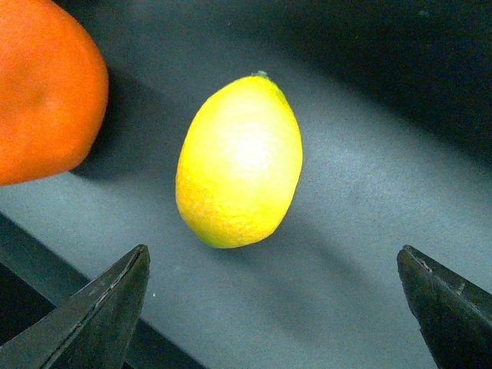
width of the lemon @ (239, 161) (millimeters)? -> 54 millimeters
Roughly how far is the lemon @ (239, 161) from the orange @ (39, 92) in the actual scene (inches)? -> 3.5 inches
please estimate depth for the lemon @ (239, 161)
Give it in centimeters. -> 12.4 centimeters
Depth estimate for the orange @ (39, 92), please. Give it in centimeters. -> 12.6 centimeters
